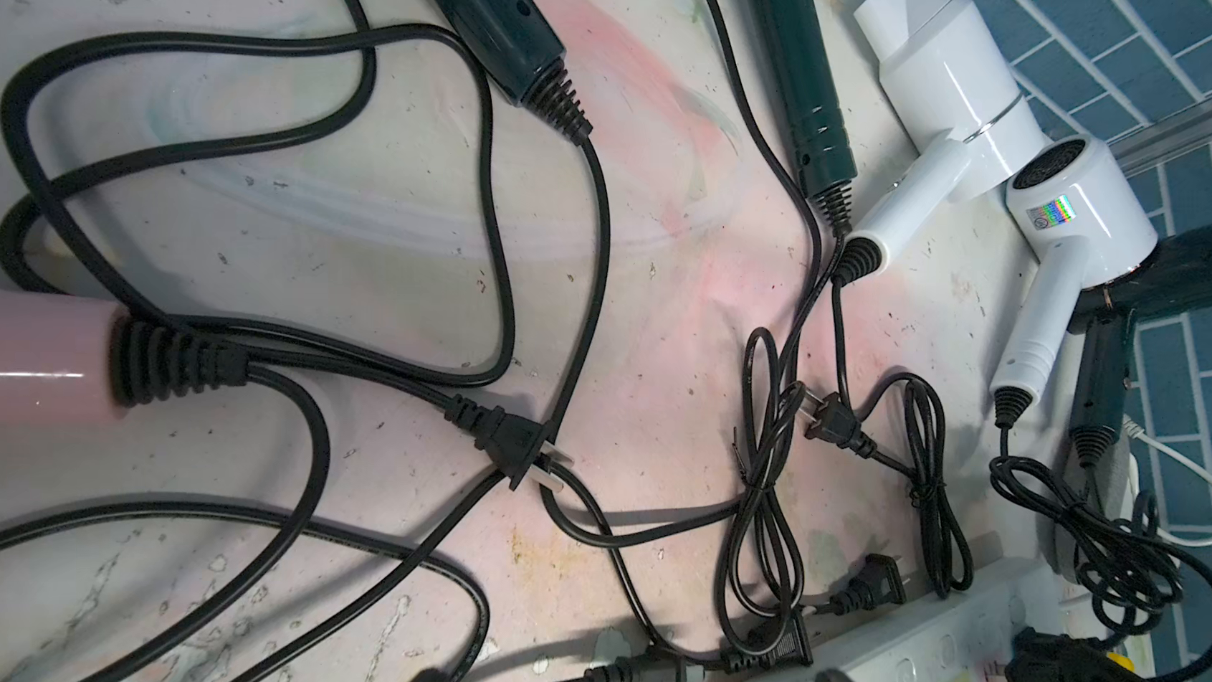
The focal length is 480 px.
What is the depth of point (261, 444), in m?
0.162
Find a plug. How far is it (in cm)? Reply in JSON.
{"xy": [508, 435], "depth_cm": 18.5}
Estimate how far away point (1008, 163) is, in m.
0.341
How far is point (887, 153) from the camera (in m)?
0.364
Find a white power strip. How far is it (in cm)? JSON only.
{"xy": [919, 660], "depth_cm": 26.4}
